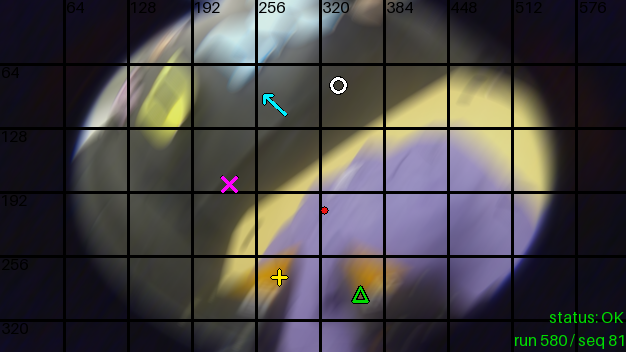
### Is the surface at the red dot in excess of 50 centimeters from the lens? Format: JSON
{"estimate": false}

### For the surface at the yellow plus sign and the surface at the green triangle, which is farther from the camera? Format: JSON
{"estimate": "surface at the yellow plus sign"}

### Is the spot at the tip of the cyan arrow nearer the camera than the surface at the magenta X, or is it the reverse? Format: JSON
{"estimate": "spot at the tip of the cyan arrow"}

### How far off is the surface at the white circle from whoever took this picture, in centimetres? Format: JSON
{"estimate_cm": 36.8}

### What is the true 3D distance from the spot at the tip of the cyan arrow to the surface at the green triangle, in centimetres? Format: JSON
{"estimate_cm": 47.9}

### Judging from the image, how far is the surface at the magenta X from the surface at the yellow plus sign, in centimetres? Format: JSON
{"estimate_cm": 52.3}

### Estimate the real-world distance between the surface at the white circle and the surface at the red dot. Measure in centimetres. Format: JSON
{"estimate_cm": 37.1}

